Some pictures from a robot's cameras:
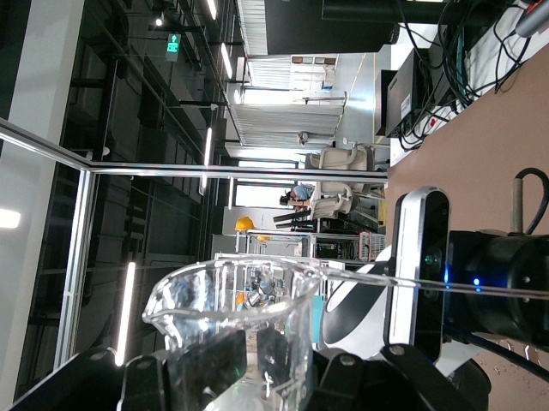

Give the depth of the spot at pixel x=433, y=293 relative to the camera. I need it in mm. about 180 millimetres
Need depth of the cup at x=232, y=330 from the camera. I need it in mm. about 100 millimetres
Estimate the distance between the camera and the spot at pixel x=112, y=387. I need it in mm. about 98 millimetres
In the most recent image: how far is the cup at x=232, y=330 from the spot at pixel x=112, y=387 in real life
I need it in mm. about 39 millimetres
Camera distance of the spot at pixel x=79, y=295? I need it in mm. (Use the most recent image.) about 1229 millimetres
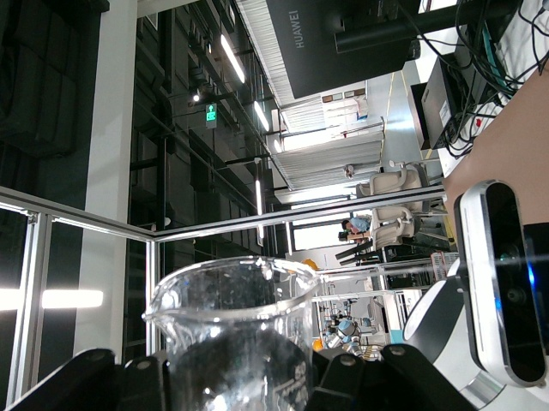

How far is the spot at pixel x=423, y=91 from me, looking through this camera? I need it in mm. about 1137 millimetres
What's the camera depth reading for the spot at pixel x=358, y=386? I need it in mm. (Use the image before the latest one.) about 94 millimetres
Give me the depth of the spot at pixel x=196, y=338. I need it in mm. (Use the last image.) about 95 millimetres
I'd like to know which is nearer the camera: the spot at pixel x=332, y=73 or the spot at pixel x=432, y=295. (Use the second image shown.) the spot at pixel x=432, y=295
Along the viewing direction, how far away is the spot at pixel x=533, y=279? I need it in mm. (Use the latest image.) about 196 millimetres
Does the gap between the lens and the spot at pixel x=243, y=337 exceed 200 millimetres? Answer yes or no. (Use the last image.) no
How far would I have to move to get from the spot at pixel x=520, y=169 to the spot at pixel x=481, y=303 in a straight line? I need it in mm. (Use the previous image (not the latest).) about 461 millimetres
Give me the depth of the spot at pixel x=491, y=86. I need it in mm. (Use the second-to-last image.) about 635 millimetres
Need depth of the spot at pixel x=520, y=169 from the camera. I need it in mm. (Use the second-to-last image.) about 528 millimetres
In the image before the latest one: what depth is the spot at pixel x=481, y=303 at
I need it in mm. about 180 millimetres
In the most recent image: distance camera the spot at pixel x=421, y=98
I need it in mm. about 1147 millimetres
